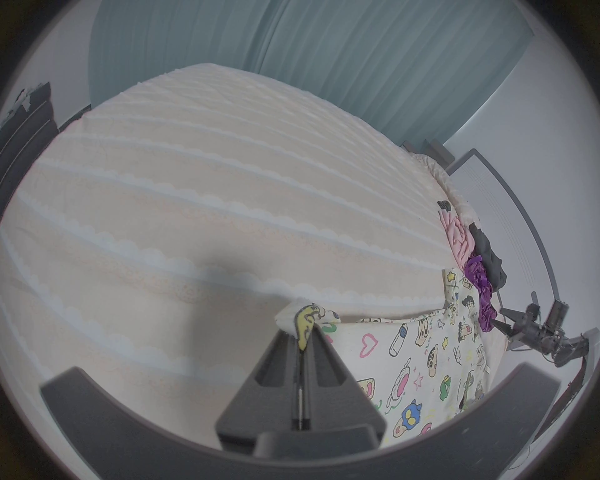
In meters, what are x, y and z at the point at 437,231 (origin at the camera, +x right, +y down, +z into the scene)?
(0.437, -0.026, 0.420)

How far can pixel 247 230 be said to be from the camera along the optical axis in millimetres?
165

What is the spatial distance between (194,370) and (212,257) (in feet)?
0.313

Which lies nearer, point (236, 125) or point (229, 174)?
point (229, 174)

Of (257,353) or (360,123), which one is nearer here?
(257,353)

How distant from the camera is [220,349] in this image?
10.3 cm

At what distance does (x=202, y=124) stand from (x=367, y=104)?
4.058 ft

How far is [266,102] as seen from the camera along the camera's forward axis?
379 millimetres

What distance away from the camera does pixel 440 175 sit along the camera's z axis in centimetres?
85.3

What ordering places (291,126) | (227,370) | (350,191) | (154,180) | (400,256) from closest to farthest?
(227,370) → (154,180) → (400,256) → (350,191) → (291,126)

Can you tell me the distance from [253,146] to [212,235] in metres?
0.179

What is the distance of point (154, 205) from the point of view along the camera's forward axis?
0.133m

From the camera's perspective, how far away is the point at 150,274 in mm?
106

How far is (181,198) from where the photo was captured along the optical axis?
15.0 cm

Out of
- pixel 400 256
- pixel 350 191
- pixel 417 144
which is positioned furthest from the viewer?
pixel 417 144

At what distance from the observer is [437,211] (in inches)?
21.58

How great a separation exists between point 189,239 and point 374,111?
1437mm

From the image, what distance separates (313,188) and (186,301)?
0.717 feet

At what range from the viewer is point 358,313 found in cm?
16.8

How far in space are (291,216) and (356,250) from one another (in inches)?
3.93

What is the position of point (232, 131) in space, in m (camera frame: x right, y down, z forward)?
(-0.119, -0.193, 0.244)

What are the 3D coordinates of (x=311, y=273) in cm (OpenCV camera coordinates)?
(1.3, 3.6, 17.1)

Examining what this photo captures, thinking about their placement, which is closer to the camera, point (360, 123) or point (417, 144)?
point (360, 123)
